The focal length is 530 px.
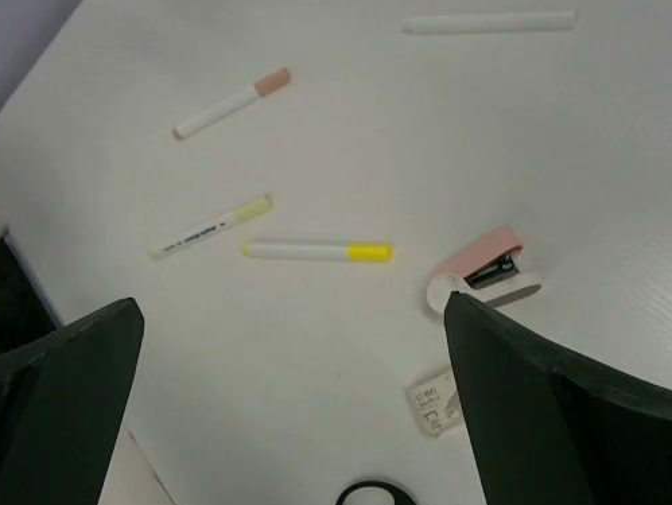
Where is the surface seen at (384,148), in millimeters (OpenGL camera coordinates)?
(36, 78, -399)

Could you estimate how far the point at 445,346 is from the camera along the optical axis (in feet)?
1.13

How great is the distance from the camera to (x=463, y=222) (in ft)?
1.18

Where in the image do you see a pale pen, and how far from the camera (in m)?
[212, 228], 0.445 m

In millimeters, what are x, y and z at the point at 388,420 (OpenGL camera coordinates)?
(34, -109, -349)

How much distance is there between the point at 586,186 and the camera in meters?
0.33

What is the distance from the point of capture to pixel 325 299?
38.7cm

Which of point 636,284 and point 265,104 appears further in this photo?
point 265,104

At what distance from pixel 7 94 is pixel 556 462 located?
0.76 m

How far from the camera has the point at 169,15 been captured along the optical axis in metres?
0.54

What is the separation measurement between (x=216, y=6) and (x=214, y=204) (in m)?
0.21

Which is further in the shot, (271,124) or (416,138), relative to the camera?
(271,124)

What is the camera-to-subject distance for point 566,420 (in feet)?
0.27

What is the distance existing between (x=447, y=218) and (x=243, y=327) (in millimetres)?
174

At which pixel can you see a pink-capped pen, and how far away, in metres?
(230,104), 0.470 metres

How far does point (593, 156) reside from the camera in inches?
13.26

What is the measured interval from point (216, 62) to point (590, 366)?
47.4 cm

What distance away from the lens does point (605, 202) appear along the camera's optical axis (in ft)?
1.07

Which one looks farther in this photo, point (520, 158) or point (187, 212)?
point (187, 212)

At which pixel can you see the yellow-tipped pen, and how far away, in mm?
(315,252), 397 mm
